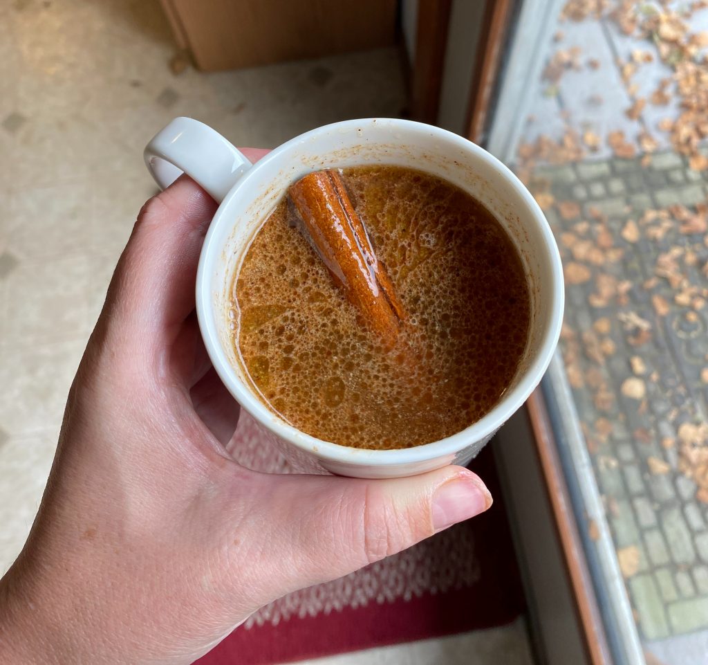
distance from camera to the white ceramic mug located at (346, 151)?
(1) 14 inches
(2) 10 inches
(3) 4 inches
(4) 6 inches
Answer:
2
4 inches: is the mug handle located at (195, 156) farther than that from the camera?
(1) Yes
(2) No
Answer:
1
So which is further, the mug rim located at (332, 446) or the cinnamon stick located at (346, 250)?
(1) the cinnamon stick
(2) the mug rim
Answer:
1
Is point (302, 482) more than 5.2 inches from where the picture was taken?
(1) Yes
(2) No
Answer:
1
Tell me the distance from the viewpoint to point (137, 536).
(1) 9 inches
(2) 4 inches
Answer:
1
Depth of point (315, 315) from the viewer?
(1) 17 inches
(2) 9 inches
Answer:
2
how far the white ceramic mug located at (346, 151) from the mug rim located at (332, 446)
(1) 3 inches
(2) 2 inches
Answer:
1
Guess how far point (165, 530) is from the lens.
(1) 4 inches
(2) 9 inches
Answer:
2
